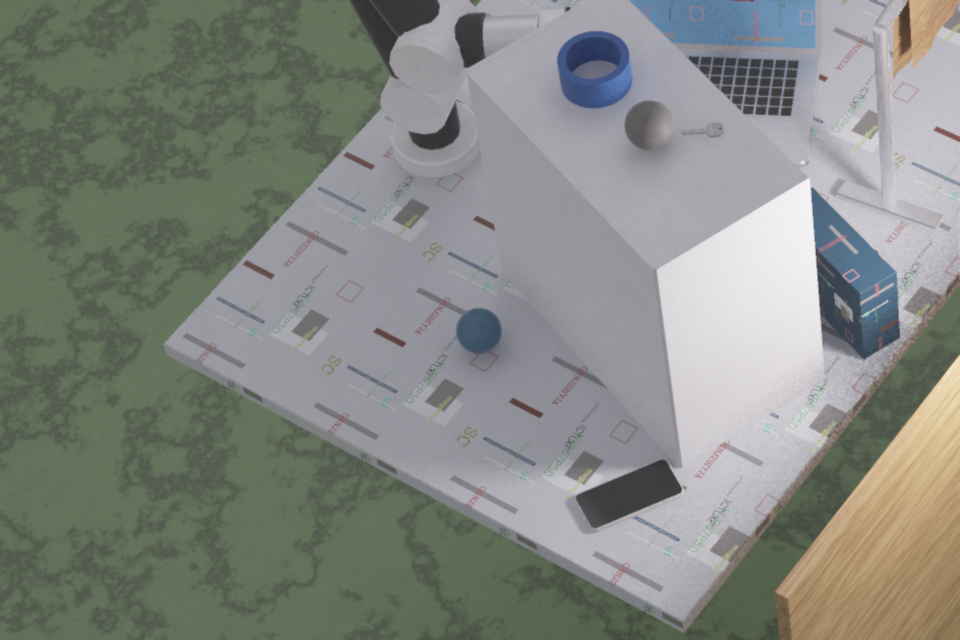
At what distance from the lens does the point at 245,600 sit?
5944 mm

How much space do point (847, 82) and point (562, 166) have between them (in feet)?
2.550

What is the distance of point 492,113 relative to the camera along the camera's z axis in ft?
16.529

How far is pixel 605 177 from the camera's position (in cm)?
489.8

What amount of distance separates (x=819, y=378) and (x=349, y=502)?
3.678 ft

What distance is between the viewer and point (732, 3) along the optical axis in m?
5.553

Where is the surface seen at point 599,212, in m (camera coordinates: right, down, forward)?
(0.158, -0.142, 4.861)

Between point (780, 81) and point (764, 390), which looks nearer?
point (764, 390)

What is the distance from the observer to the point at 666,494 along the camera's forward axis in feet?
16.723

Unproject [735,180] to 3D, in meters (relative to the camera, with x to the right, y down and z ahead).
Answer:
(0.339, -0.185, 4.867)

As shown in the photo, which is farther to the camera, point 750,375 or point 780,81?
point 780,81

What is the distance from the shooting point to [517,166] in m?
5.064

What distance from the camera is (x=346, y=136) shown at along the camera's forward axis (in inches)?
257.49

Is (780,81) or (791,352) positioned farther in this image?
(780,81)

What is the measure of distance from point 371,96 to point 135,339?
65.4 cm

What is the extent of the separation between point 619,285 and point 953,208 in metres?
0.664

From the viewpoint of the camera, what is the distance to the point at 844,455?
597.9 centimetres
